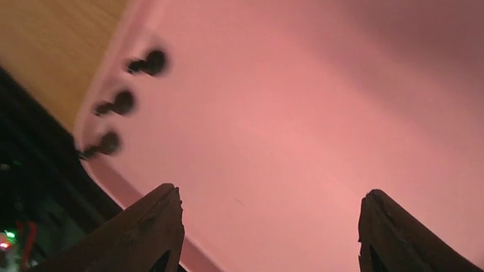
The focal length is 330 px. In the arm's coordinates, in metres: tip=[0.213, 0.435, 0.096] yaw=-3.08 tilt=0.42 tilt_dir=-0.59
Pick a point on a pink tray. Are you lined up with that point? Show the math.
Pink tray: at (347, 32)
Going straight down, the gripper lands at: (326, 128)
Error right in the picture: about 0.008 m
Error up in the picture: about 0.048 m
Picture right, in the arm's axes = (cos(yaw), sin(yaw)) = (cos(-3.08), sin(-3.08)) = (-0.998, -0.062)
Picture up, in the arm's axes = (-sin(yaw), cos(yaw)) = (0.062, -0.998)
Move = error right * picture right + error up * picture up = 0.008 * (-0.998, -0.062) + 0.048 * (0.062, -0.998) = (-0.005, -0.048) m
New position = tip + move = (0.213, 0.435) + (-0.005, -0.048) = (0.208, 0.387) m
Distance to move = sqrt((-0.005)^2 + (-0.048)^2) = 0.048 m
Lined up (within 0.02 m)? 0.048 >= 0.02, so no
